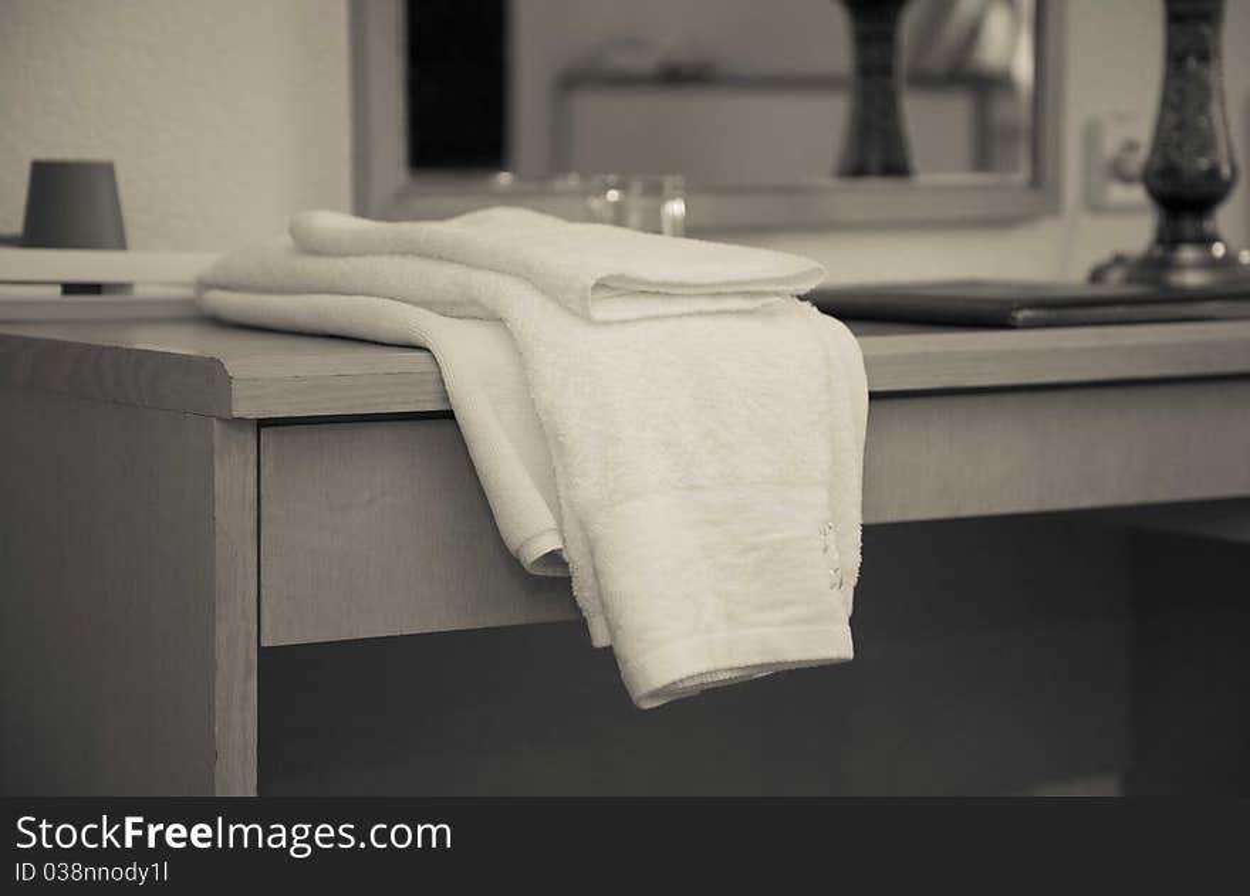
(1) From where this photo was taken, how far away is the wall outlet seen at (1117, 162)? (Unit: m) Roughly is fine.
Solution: roughly 2.80 m
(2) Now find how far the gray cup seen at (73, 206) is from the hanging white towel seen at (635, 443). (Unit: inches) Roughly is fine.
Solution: roughly 25 in
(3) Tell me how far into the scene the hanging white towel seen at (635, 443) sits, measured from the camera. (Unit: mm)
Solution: roughly 1779 mm
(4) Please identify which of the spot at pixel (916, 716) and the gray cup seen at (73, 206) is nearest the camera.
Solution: the gray cup seen at (73, 206)
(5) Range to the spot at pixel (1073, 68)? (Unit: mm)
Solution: roughly 2789 mm
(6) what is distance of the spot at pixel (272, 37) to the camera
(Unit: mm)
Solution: roughly 2374 mm
